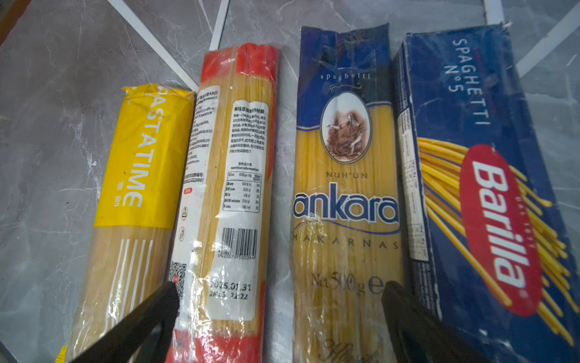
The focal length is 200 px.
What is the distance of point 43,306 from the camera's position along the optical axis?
218 millimetres

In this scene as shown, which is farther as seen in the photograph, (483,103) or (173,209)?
(173,209)

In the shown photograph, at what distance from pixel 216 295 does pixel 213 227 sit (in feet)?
0.148

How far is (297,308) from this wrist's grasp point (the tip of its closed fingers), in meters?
0.051

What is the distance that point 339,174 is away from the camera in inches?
5.77

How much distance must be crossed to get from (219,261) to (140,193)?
10.0 cm

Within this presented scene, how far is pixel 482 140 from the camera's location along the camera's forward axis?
0.124 m

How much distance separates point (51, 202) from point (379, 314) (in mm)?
377

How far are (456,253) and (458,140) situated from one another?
0.064 meters

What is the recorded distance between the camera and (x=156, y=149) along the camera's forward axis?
0.657 ft

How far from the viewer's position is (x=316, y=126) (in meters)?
0.161

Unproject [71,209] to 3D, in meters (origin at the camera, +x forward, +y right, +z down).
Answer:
(0.244, -0.256, 0.036)

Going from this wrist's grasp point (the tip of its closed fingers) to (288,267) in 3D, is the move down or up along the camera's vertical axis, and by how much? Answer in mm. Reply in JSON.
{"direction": "down", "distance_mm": 19}

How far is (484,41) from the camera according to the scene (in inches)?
5.74

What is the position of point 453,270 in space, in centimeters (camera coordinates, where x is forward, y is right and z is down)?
(11.1, 9.3, 4.7)

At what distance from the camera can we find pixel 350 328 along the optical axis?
12.1 cm

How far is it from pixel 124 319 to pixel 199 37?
305 mm

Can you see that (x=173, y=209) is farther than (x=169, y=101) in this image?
No

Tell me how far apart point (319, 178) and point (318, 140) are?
0.029 metres

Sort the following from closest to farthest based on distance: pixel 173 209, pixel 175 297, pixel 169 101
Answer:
pixel 175 297 < pixel 173 209 < pixel 169 101

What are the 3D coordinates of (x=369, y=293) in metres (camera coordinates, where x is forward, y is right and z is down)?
(0.125, 0.053, 0.067)

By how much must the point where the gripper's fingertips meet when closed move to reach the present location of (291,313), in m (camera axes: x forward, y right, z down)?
(0.065, 0.006, 0.049)

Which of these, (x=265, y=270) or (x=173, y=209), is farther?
(x=173, y=209)

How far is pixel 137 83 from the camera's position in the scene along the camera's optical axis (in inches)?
10.83

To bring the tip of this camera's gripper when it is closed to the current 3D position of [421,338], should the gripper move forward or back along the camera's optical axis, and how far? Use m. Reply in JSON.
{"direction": "back", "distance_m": 0.024}

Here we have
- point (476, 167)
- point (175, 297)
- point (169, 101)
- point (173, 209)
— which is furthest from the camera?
point (169, 101)

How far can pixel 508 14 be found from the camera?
7.08 inches
